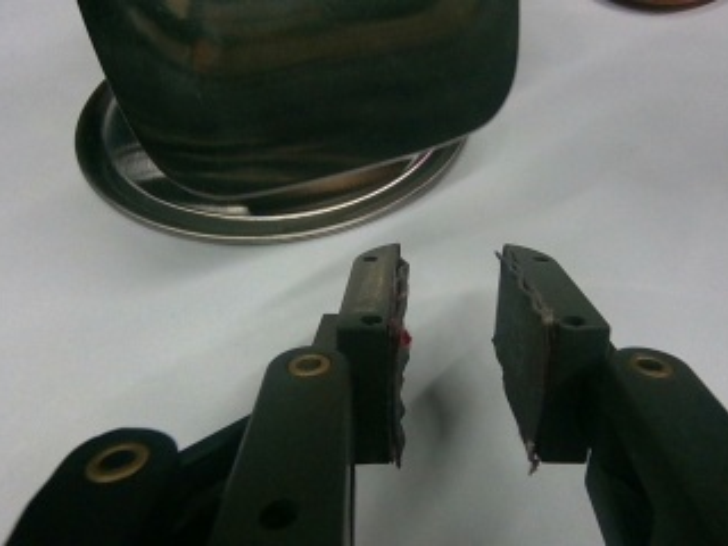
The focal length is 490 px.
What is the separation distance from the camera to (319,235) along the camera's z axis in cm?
15.0

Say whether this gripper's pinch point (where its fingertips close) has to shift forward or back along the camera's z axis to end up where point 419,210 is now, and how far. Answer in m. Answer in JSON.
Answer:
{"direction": "forward", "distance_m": 0.045}

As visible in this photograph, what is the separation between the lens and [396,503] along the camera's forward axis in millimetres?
104

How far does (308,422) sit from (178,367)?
8.1cm

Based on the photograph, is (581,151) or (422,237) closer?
(422,237)

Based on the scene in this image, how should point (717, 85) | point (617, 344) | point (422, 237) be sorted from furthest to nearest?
point (717, 85), point (422, 237), point (617, 344)

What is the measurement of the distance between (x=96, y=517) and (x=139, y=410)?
78 millimetres

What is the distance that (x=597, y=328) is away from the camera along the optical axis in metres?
0.065

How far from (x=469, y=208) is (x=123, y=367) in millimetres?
108

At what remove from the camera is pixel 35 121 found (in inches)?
7.58

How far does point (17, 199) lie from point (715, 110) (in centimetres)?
25.6

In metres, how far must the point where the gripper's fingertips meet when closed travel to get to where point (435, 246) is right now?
0.039

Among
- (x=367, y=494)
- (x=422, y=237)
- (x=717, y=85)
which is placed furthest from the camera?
(x=717, y=85)

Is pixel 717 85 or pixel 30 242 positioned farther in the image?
pixel 717 85

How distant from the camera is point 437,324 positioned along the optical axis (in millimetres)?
130

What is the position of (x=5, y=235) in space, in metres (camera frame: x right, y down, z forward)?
(-0.108, -0.011, 0.157)

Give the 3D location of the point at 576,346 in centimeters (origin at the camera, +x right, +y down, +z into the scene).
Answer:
(2.9, 1.0, 6.5)

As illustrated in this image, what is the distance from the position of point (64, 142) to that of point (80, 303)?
77 millimetres

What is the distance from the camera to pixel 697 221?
150 mm

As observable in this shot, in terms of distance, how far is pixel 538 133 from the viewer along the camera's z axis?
0.590 ft

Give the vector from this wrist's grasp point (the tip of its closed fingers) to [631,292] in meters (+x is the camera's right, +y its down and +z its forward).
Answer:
(0.056, -0.001, 0.023)

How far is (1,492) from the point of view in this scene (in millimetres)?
110

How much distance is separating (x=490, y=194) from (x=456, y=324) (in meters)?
0.053

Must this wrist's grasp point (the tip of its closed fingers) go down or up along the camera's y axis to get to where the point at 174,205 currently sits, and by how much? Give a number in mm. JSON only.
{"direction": "up", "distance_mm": 27}

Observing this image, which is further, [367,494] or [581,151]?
[581,151]

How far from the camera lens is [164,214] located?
0.155 metres

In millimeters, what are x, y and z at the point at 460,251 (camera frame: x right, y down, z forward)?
(29, -6, 145)
